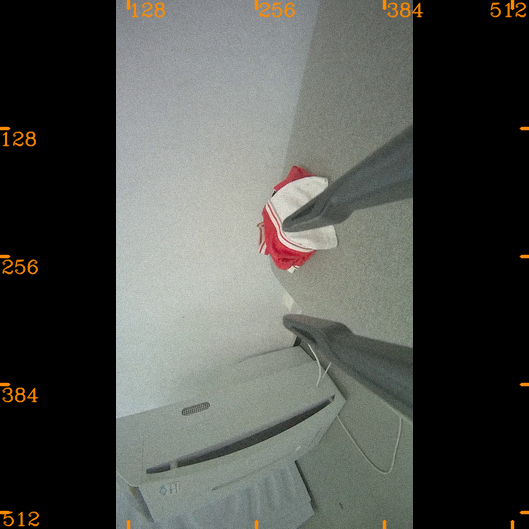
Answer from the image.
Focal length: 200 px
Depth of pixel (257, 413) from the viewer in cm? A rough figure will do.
68
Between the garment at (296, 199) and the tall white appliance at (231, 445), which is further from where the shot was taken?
tall white appliance
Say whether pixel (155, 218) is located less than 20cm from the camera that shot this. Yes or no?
No
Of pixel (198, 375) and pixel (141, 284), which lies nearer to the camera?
pixel (141, 284)
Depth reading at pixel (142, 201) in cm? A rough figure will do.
49
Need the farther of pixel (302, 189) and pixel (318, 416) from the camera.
pixel (318, 416)
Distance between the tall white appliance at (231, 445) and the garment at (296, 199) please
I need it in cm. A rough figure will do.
74
